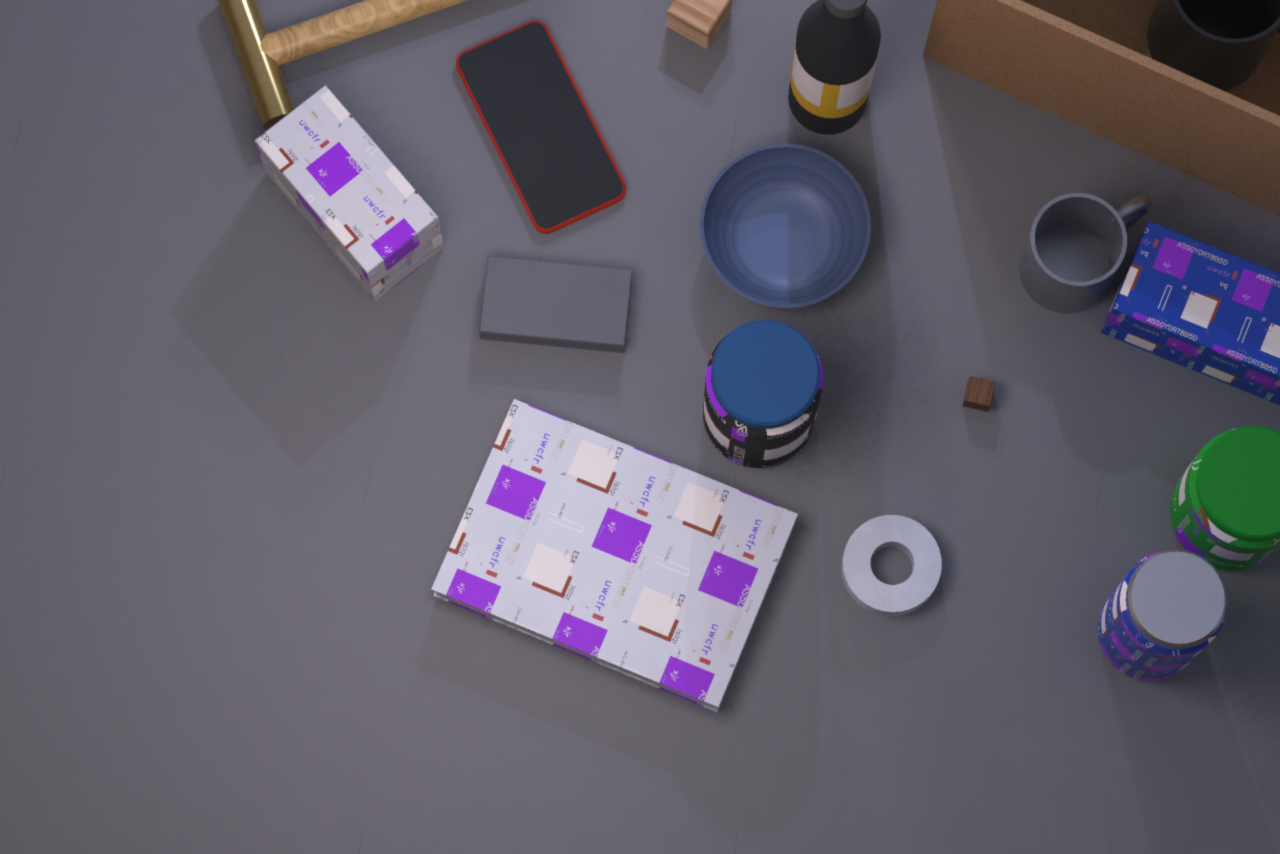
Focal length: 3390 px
- how far away is the box near (x=350, y=193) from the camera in this shot
Give it in metres. Format: JSON
- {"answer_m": 2.5}
- Give the depth of the spot at pixel (x=287, y=4) relative to the camera. Give it in metres. Format: JSON
- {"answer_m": 2.6}
- What's the range from the camera to the jar near (x=1162, y=614)? Give it in metres. Format: JSON
- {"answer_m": 2.3}
- I'd like the distance from the camera to the book near (x=614, y=555). Give it in metres. Format: JSON
- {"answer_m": 2.4}
